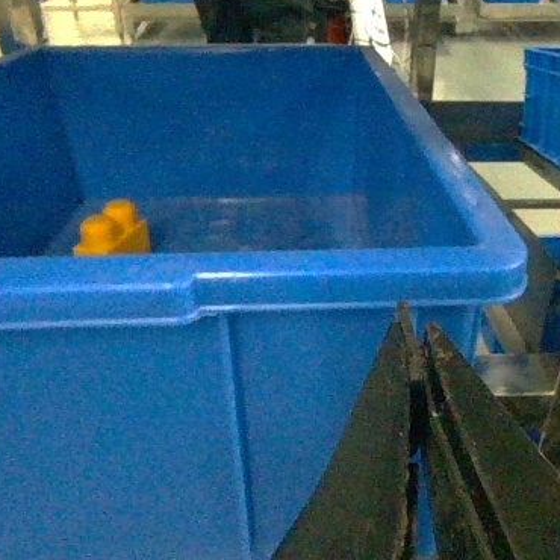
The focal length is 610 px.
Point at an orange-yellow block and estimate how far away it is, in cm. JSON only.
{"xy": [114, 230], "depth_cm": 50.5}
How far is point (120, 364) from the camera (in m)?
0.214
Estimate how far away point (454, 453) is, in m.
0.077
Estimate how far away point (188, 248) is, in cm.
58.5
